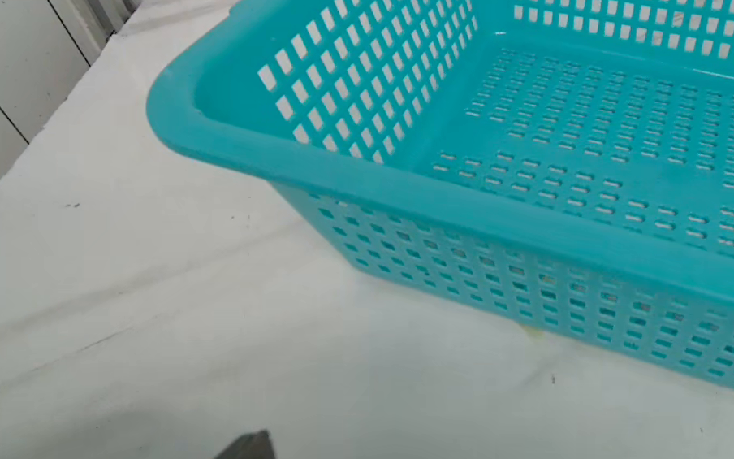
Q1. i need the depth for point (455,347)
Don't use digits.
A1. nine inches

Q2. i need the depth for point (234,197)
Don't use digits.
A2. twelve inches

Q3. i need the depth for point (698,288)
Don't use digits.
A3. four inches

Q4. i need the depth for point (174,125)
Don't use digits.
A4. seven inches

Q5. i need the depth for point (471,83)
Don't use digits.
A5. twelve inches

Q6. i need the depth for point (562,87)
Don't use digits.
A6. twelve inches

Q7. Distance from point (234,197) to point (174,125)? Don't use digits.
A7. five inches

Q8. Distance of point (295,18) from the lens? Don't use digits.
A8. eight inches

